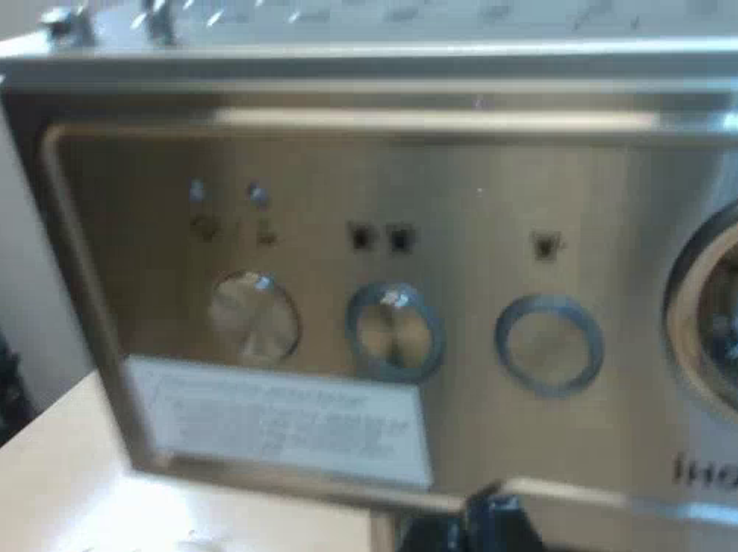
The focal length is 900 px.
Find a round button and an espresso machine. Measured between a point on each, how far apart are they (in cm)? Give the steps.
Round button: at (551, 346), depth ~ 16.2 cm
Espresso machine: at (404, 258), depth ~ 16.2 cm
Offset across the image ~ 3.1 cm
Depth offset = 16.2 - 16.2 = 0.0 cm
Distance = sqrt(offset across the image**2 + depth offset**2) = sqrt(3.1**2 + 0.0**2) = 3.1 cm
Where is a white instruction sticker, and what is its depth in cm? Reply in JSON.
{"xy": [354, 427], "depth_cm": 18.8}
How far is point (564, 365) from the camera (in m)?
0.163
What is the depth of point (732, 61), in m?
0.130
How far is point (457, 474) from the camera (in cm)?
18.5
